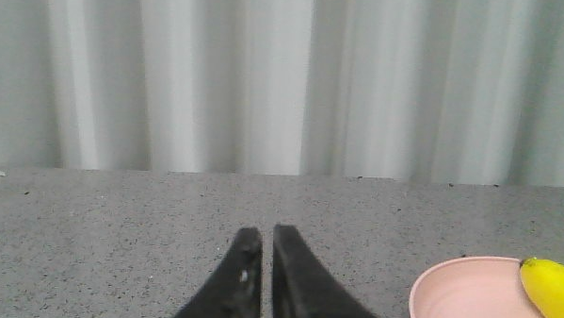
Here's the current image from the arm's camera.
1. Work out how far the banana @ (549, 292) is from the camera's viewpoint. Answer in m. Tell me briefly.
Depth: 0.372 m.
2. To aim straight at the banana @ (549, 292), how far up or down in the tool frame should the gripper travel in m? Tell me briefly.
Approximately 0.164 m down.
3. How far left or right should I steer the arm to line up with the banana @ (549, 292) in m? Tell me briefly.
Something like 0.228 m right.
